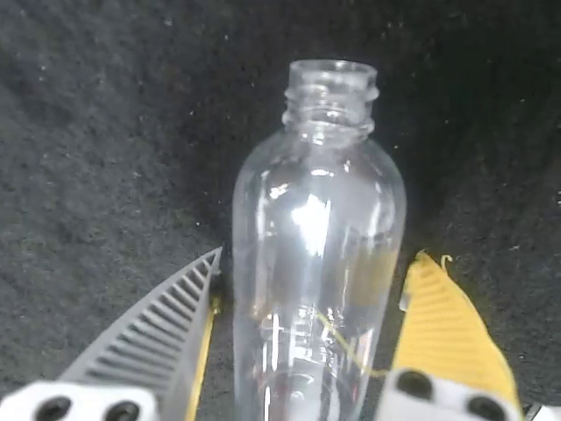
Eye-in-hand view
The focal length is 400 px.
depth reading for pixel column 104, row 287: 5.2 inches
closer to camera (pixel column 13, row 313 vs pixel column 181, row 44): pixel column 181, row 44
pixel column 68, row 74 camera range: 4.0 inches
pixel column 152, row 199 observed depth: 4.7 inches
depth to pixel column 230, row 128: 4.3 inches
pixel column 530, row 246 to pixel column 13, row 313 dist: 6.9 inches
